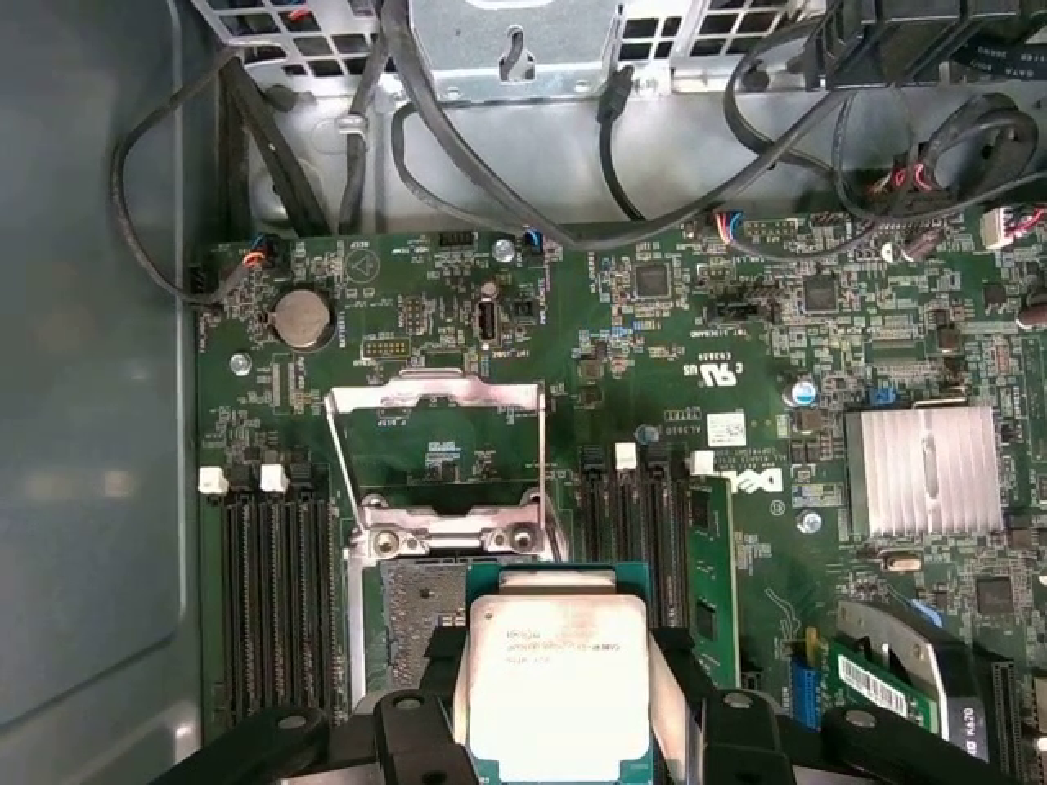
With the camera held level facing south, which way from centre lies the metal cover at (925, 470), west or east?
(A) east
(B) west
B
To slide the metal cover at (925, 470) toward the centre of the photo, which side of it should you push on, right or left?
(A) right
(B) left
A
